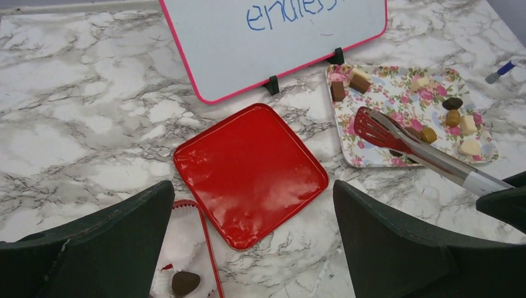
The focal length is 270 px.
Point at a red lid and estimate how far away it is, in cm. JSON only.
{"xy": [252, 174], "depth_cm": 41.4}
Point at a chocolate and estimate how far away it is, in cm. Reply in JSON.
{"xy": [453, 102], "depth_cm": 51.5}
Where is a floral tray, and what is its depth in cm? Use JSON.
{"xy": [413, 108], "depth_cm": 51.2}
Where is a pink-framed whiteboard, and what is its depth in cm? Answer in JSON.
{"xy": [247, 41], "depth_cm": 42.8}
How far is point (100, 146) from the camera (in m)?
0.406
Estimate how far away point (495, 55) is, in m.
0.616
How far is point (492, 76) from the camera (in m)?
0.563
